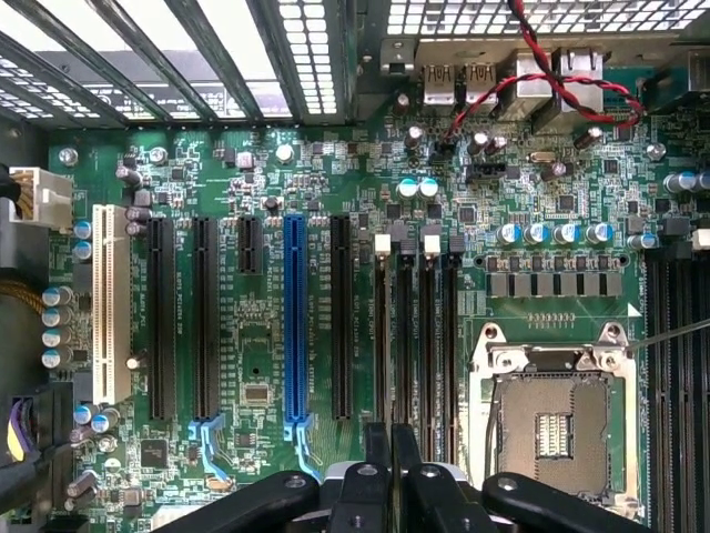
### Find the depth of the motherboard seen at (x=255, y=445).
The distance between the lens and the motherboard seen at (x=255, y=445) is 0.200 m.

### How far from the camera would you say point (x=229, y=473) is?
The depth at point (x=229, y=473) is 0.200 m.

### depth of point (x=646, y=127)
In camera coordinates, point (x=646, y=127) has a depth of 0.201 m.

### Compute the depth of point (x=534, y=450) in camera coordinates.
Point (x=534, y=450) has a depth from the camera of 0.198 m.

### Where along the depth axis is point (x=73, y=50), counting from the camera?
From where the picture was taken, point (x=73, y=50) is about 0.135 m away.

### How far back from the lens is point (x=54, y=112)?
Looking through the camera, point (x=54, y=112) is about 0.183 m away.

### So how far away from us is point (x=274, y=167) in this picture?
From where the picture was taken, point (x=274, y=167) is about 0.202 m away.

